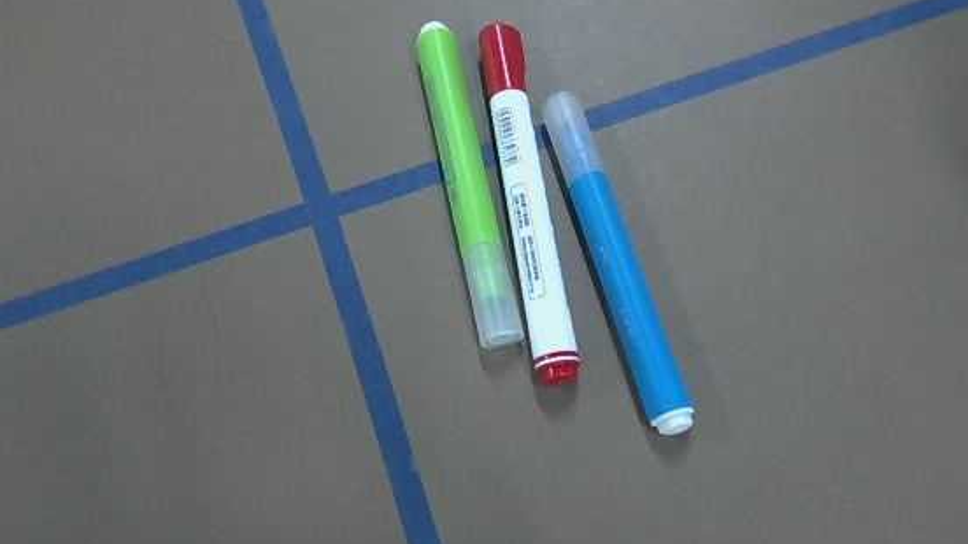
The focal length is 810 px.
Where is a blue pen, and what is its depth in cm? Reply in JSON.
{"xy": [669, 406], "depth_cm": 26.9}
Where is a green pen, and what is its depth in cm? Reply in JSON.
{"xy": [439, 53], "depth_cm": 31.4}
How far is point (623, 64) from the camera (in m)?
0.328
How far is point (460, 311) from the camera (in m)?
0.293
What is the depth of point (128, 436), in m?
0.276
